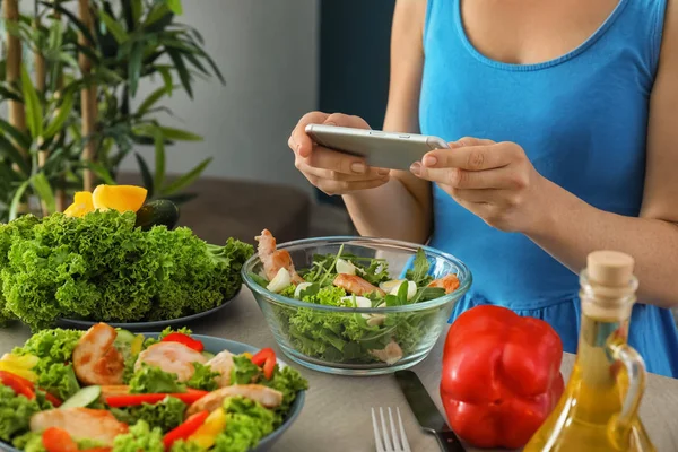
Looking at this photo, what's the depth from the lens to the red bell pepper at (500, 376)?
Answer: ~110cm
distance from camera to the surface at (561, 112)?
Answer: ~152cm
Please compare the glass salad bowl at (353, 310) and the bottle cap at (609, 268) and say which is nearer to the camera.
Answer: the bottle cap
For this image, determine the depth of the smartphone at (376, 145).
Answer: ~127cm
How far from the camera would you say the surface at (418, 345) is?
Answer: ~123cm
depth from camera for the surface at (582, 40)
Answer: ~152cm
